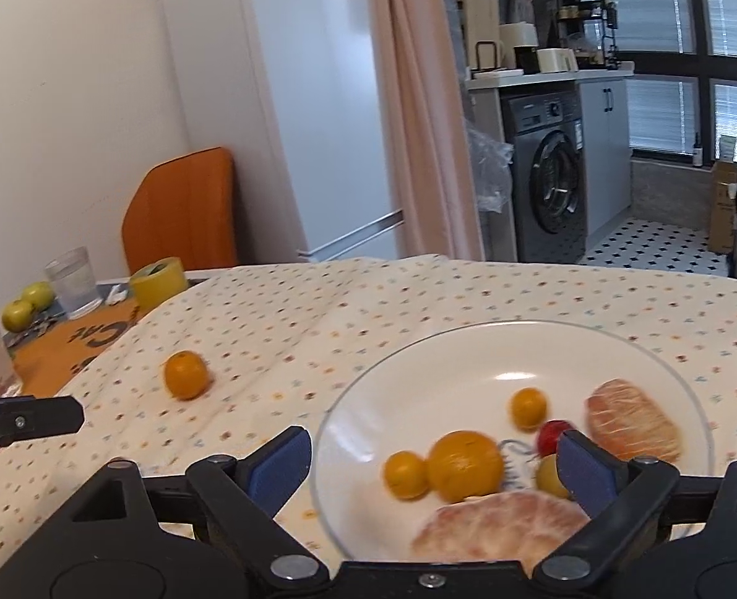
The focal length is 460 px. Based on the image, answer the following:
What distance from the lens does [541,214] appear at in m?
1.701

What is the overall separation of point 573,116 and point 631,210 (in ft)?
3.118

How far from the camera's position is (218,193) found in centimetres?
109.1

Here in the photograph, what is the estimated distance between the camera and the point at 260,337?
442mm

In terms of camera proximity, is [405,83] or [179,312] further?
[405,83]

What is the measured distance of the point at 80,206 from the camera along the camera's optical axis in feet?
3.808

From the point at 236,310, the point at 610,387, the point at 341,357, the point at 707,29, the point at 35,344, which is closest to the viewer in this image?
the point at 610,387

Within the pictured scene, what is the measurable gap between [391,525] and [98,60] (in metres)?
1.463

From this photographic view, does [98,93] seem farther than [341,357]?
Yes

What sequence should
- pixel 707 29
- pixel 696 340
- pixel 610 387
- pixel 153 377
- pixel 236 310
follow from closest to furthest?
pixel 610 387 < pixel 696 340 < pixel 153 377 < pixel 236 310 < pixel 707 29

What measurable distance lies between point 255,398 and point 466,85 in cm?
141.0

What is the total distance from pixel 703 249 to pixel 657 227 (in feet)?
1.215

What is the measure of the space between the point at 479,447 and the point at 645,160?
2657 millimetres

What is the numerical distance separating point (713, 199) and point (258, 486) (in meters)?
2.443

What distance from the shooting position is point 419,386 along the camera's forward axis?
0.289 meters

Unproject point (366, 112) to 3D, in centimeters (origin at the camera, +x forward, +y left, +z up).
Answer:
(111.9, 1.7, 47.9)

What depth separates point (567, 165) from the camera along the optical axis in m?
1.765

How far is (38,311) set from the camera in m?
0.726

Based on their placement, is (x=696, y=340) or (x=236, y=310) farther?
(x=236, y=310)

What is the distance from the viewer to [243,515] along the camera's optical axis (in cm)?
7.0

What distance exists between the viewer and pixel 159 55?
46.95 inches

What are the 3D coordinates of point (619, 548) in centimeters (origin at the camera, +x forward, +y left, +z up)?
(5.3, -3.6, -3.7)

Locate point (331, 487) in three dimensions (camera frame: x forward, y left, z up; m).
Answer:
(0.217, 0.020, -0.093)
